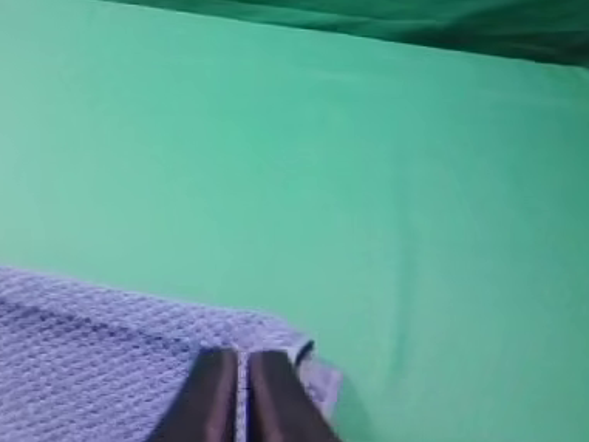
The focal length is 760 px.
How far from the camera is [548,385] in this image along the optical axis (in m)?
0.50

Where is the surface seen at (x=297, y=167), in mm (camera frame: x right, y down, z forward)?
(2, -42, 596)

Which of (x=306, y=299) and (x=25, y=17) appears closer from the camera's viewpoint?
(x=306, y=299)

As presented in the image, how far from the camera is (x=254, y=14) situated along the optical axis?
716 millimetres

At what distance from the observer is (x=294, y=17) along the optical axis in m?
0.71

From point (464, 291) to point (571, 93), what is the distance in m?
0.22

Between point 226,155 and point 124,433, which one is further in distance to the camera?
point 226,155

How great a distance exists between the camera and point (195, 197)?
57.7 centimetres

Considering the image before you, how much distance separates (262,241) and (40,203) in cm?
17.3

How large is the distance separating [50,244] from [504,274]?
325 millimetres

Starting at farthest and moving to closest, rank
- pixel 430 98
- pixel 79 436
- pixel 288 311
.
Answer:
pixel 430 98, pixel 288 311, pixel 79 436

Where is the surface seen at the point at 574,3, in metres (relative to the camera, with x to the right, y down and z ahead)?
(0.234, -0.183, 0.656)

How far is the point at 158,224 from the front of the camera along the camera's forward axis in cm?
56.2

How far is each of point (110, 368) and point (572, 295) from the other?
31.2 cm

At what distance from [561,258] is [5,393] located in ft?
1.26

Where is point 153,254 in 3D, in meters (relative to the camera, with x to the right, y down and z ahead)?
(-0.102, 0.024, 0.547)

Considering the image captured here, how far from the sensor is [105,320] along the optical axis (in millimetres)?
486

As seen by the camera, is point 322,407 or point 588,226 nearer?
point 322,407

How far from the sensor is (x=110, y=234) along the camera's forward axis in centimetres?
55.6

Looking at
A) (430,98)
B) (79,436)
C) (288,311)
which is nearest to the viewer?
(79,436)

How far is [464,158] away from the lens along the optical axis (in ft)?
1.99

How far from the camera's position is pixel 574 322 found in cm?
52.8

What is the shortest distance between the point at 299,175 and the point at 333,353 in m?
0.15
